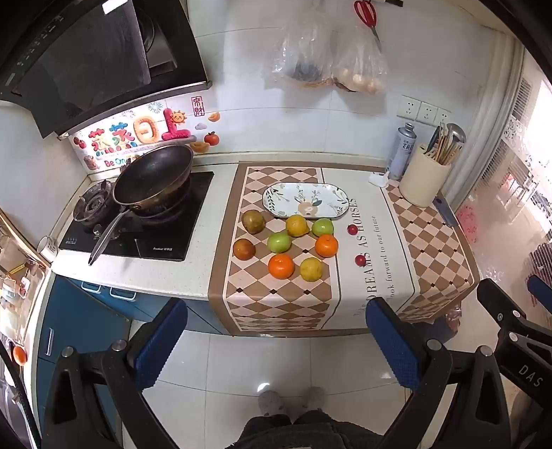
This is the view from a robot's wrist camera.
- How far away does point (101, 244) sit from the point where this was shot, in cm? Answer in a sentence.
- The distance from the camera to point (101, 244) comes out to 41.0cm.
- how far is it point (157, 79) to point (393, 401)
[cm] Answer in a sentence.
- From point (157, 79) to point (393, 401) it is 187.0cm.
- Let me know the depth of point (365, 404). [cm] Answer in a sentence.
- Point (365, 404) has a depth from the camera of 82.9cm.
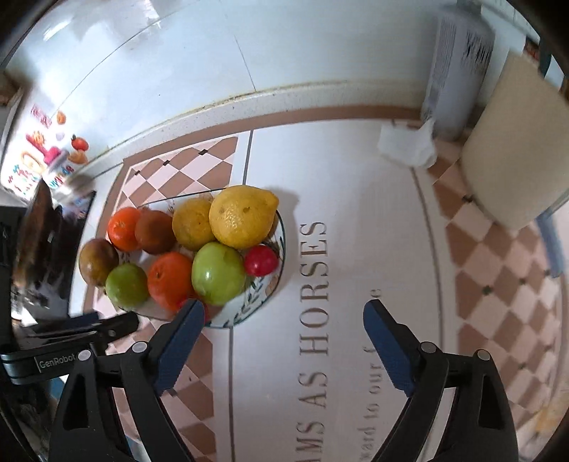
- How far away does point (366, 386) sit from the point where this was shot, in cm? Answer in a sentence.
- The distance from the camera to point (366, 386) comes out to 17.1cm.
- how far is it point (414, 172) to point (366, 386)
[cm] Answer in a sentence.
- From point (414, 172) to point (366, 386) it is 25.8cm.
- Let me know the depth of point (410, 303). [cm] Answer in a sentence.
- Point (410, 303) has a depth from the camera of 19.1cm.
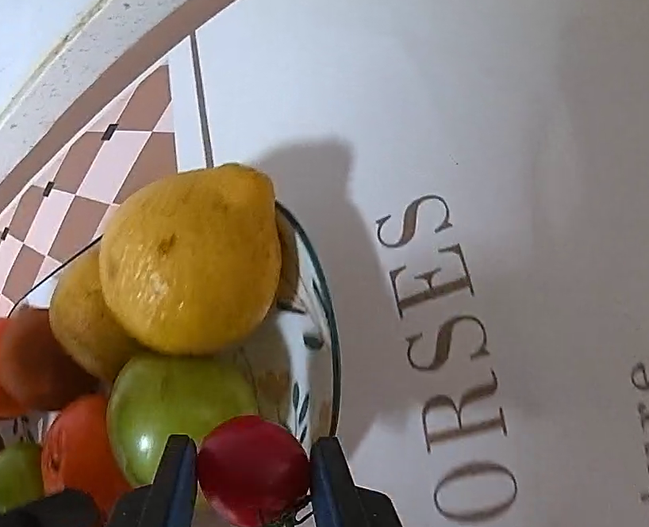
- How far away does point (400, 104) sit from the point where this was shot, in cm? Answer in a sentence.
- The distance from the camera to point (400, 104) comes out to 19.0cm.
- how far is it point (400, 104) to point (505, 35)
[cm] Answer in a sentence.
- From point (400, 104) to point (505, 35) it is 5.4cm.
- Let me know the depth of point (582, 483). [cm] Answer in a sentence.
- Point (582, 483) has a depth from the camera of 12.4cm.
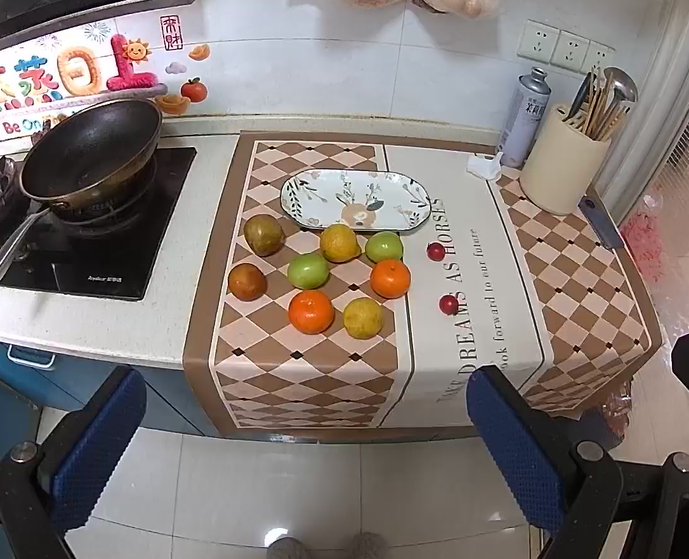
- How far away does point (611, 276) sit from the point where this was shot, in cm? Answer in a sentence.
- The distance from the camera to point (611, 276) comes out to 68.0cm.
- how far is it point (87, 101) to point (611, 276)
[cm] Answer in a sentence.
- From point (87, 101) to point (611, 276) it is 126.1cm.
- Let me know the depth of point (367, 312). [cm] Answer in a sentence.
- Point (367, 312) has a depth from the camera of 54.4cm.
